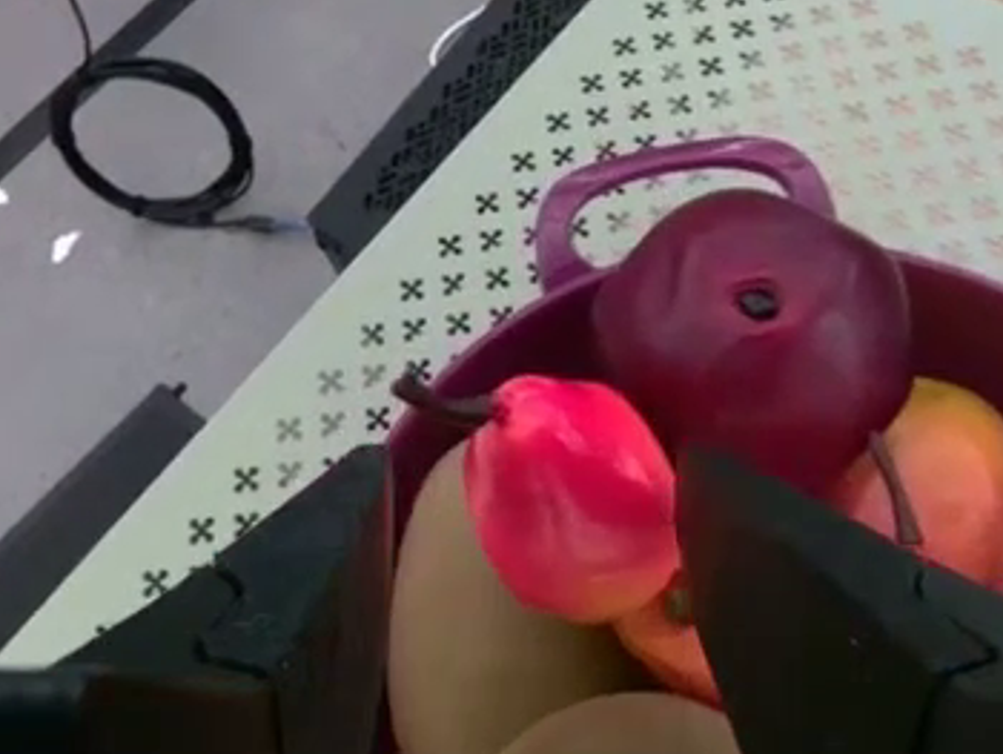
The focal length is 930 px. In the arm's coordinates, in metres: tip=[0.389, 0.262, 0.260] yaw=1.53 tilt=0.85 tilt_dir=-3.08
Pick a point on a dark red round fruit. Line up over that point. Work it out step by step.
Dark red round fruit: pixel (752, 333)
Where the gripper would land: (528, 476)
Offset right in the image ≈ 0.029 m
Offset up in the image ≈ 0.018 m
Image right, in the arm's axes = (cos(yaw), sin(yaw)) = (cos(1.53), sin(1.53)) = (0.041, 0.999)
Image up, in the arm's axes = (-sin(yaw), cos(yaw)) = (-0.999, 0.041)
Move = offset right × image right + offset up × image up = 0.029 × (0.041, 0.999) + 0.018 × (-0.999, 0.041) = (-0.017, 0.030) m
New position = tip + move = (0.389, 0.262) + (-0.017, 0.030) = (0.372, 0.292) m
Distance to move = √((-0.017)² + 0.030²) = 0.034 m
Lined up already (within 0.02 m)? 0.034 ≥ 0.02, so no
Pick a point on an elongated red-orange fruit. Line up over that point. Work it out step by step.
Elongated red-orange fruit: pixel (577, 491)
Where the gripper would land: (528, 476)
Offset right in the image ≈ 0.006 m
Offset up in the image ≈ -0.003 m
Image right, in the arm's axes = (cos(yaw), sin(yaw)) = (cos(1.53), sin(1.53)) = (0.041, 0.999)
Image up, in the arm's axes = (-sin(yaw), cos(yaw)) = (-0.999, 0.041)
Move = offset right × image right + offset up × image up = 0.006 × (0.041, 0.999) + (-0.003) × (-0.999, 0.041) = (0.003, 0.006) m
New position = tip + move = (0.389, 0.262) + (0.003, 0.006) = (0.392, 0.268) m
Distance to move = √(0.003² + 0.006²) = 0.007 m
Lined up already (within 0.02 m)? 0.007 < 0.02, so yes
